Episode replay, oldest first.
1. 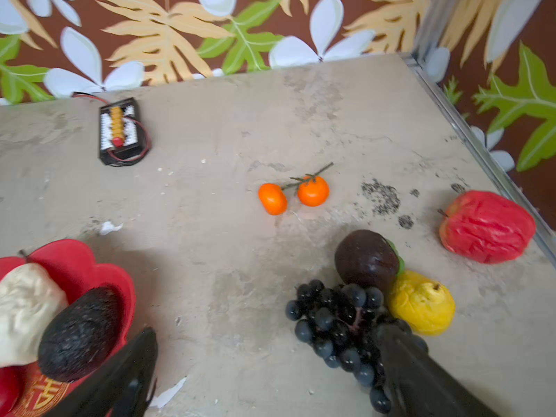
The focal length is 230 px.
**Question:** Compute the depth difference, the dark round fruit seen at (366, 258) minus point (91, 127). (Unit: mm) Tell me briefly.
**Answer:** Looks like -203 mm.

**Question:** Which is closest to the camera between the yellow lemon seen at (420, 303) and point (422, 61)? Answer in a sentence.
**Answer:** The closer one is the yellow lemon seen at (420, 303).

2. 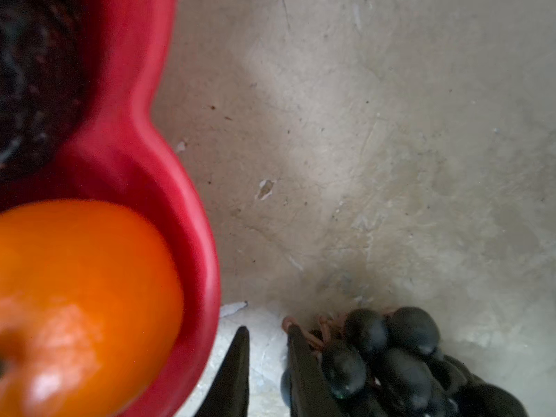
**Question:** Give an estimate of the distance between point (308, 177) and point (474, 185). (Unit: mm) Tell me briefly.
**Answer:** About 86 mm apart.

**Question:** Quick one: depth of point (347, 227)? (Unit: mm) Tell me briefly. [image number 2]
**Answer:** 114 mm.

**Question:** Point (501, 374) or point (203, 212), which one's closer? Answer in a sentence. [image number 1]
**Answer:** Point (501, 374) is closest.

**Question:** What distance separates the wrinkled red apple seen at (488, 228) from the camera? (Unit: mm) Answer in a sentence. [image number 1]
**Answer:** I'd estimate 245 mm.

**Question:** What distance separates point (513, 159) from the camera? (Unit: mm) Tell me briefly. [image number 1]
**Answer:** About 391 mm.

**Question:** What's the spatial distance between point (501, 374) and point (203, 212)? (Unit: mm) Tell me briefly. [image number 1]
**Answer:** Best guess: 360 mm.

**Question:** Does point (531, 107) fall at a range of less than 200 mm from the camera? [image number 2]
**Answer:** Yes.

